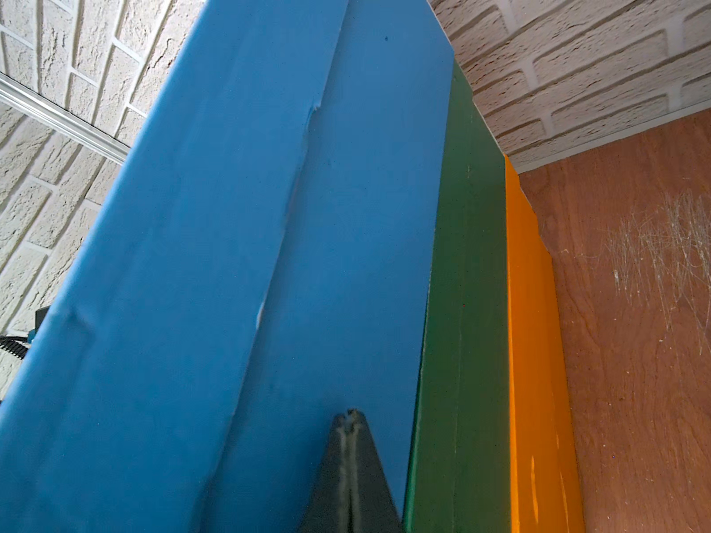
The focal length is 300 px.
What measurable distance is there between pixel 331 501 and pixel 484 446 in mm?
140

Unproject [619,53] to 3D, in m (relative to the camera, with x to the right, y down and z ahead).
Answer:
(0.343, -0.258, 0.386)

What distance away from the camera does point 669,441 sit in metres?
0.310

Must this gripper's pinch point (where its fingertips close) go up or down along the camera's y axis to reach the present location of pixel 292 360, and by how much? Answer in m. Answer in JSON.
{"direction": "up", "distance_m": 0.023}

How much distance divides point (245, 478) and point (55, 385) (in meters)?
0.046

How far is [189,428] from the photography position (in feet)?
0.226

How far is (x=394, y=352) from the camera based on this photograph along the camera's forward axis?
4.86 inches

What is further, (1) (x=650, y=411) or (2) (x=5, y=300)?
(2) (x=5, y=300)

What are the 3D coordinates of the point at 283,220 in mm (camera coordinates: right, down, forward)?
(-23, -13, 93)

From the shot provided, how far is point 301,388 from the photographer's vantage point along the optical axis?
9.1 centimetres

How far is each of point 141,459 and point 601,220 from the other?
542 mm

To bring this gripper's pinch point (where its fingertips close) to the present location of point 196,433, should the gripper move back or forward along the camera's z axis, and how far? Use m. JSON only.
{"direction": "back", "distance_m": 0.026}

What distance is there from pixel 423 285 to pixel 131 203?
116 mm

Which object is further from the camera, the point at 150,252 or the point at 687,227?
the point at 687,227

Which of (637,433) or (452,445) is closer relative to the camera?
(452,445)

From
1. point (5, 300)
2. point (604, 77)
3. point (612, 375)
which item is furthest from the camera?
point (5, 300)

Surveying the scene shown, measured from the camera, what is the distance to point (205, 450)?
7.1 centimetres

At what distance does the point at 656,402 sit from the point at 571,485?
0.126 metres

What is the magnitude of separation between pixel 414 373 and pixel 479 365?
6.8 centimetres

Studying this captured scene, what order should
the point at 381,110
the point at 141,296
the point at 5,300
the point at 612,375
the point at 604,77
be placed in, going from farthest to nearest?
the point at 5,300 > the point at 604,77 > the point at 612,375 > the point at 381,110 > the point at 141,296

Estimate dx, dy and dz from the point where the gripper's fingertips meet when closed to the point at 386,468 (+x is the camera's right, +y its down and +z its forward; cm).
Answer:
(1.2, 2.1, 1.7)

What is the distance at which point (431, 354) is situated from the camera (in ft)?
0.469

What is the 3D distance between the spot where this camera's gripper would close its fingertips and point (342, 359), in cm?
2.2

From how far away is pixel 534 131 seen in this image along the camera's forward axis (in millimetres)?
499

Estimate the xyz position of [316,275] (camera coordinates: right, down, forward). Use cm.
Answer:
(-1.3, 0.3, 10.0)

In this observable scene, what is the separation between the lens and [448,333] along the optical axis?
15.6 centimetres

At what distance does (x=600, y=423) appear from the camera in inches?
13.70
